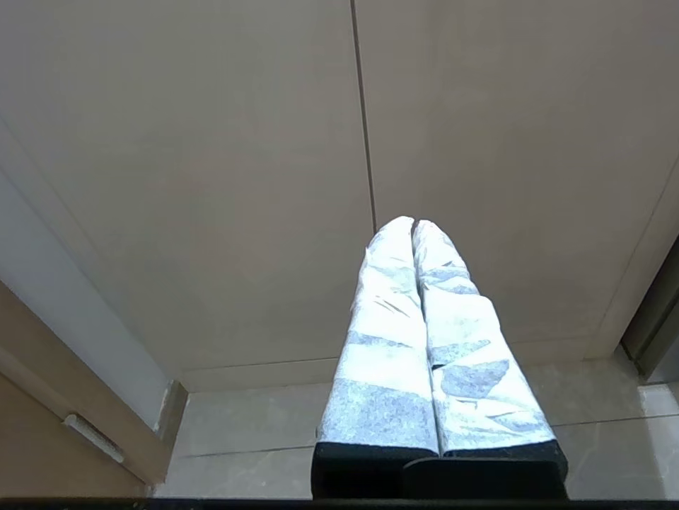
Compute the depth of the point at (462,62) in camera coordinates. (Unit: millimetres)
The z-distance from the camera to the point at (462,62) is 525 millimeters.
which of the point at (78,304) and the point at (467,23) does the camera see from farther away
When the point at (78,304) and the point at (467,23) are compared by camera distance, the farther is the point at (78,304).
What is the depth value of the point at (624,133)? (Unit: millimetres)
The photo places the point at (624,133) at a depth of 591 millimeters.
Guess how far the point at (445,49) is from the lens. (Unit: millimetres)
The distance from the camera to the point at (445,49) is 514 millimeters.
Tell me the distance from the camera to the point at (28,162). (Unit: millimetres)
The distance between the lens and the point at (28,162) is 592 millimeters.
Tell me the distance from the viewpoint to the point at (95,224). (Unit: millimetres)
The point at (95,224) has a depth from the camera of 668 millimeters.
